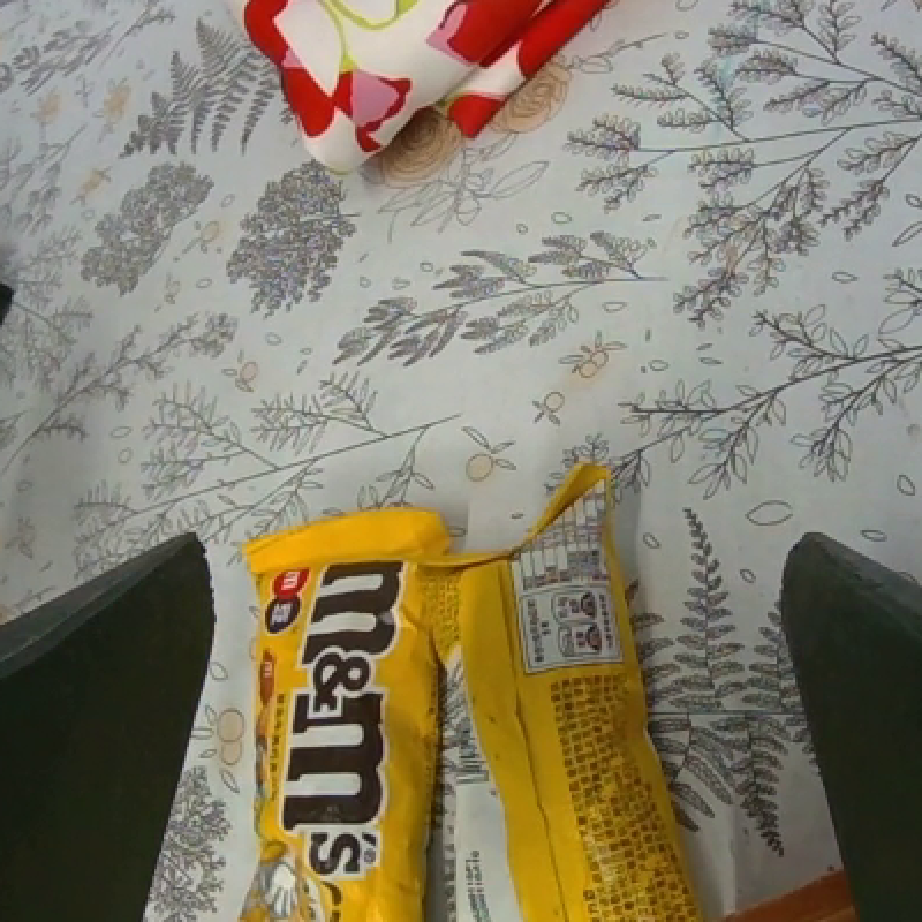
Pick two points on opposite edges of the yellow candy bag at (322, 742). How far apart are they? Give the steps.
Real span ≈ 4.6 cm
Edges: (256, 739), (434, 748)
Span in pixels = sqrt((434 - 256)^2 + (748 - 739)^2) = 178 px
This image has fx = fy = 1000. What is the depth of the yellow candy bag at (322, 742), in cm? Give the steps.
Depth = focal length * real span / span in pixels = 1000 * 4.6 / 178 = 25.8 cm
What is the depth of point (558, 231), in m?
0.29
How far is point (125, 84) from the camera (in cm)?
45.2
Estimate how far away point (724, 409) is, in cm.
24.4
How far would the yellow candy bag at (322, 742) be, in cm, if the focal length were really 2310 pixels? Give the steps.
Depth = focal length * real span / span in pixels = 2310 * 4.6 / 178 = 59.7 cm
